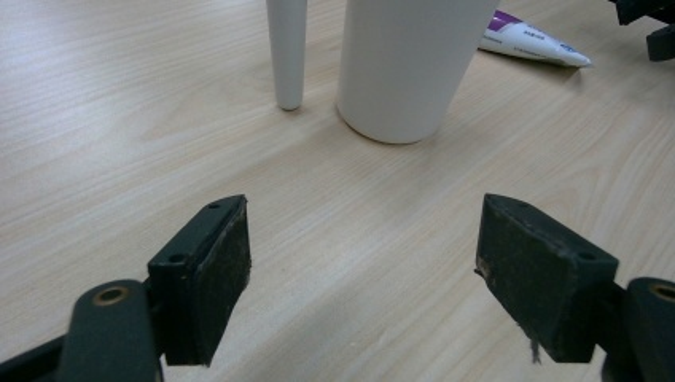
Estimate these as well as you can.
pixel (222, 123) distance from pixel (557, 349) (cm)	19.6
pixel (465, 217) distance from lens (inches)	7.3
